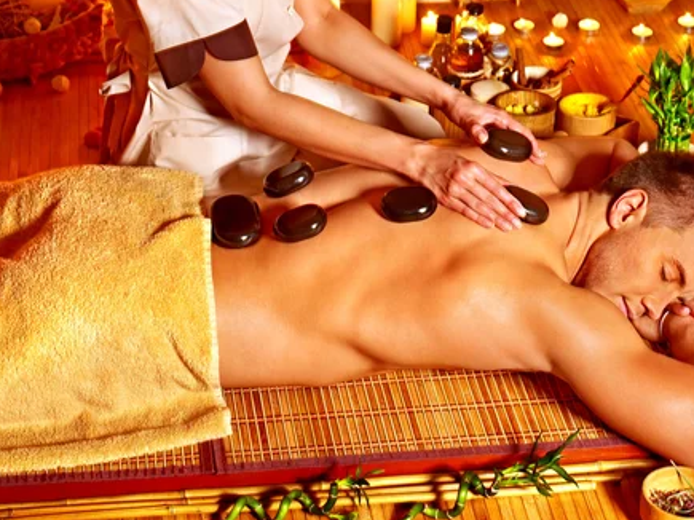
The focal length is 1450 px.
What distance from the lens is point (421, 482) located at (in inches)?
116

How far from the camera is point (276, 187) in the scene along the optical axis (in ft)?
9.73

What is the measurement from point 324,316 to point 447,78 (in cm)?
133

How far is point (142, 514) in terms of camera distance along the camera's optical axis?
2.89 meters

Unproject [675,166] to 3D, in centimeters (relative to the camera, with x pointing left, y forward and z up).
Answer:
(-67, 292, 19)

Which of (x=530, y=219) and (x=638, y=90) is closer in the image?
(x=530, y=219)

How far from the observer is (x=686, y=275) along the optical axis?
2.84 m

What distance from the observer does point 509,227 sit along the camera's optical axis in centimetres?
282

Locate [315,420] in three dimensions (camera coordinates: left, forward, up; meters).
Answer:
(0.07, 3.00, -0.33)

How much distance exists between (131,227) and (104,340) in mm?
252

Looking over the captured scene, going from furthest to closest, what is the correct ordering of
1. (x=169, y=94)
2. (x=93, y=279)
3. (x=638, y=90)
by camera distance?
1. (x=638, y=90)
2. (x=169, y=94)
3. (x=93, y=279)

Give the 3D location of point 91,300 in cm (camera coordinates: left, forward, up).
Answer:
(48, 275, -8)

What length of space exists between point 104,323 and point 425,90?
106cm

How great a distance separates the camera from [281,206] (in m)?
2.99

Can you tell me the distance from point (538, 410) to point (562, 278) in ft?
1.03

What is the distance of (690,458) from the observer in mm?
2817

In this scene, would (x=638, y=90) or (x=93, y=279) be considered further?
(x=638, y=90)

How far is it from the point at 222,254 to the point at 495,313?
556mm

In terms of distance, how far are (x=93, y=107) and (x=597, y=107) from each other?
1448 millimetres

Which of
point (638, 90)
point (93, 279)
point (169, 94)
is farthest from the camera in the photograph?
point (638, 90)

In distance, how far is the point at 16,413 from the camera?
278 centimetres

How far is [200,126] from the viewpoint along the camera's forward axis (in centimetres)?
334
